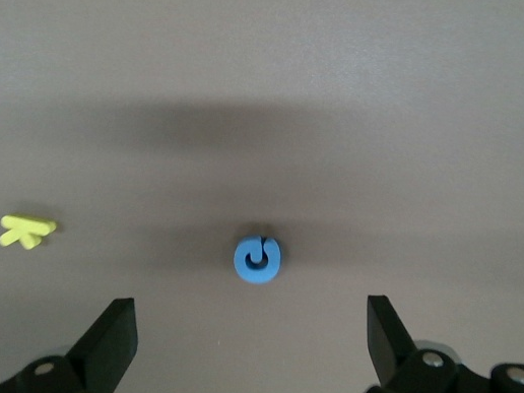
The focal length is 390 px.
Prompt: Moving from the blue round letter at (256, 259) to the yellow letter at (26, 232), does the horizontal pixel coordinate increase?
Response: No.

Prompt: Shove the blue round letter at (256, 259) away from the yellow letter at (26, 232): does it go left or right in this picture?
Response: Right.

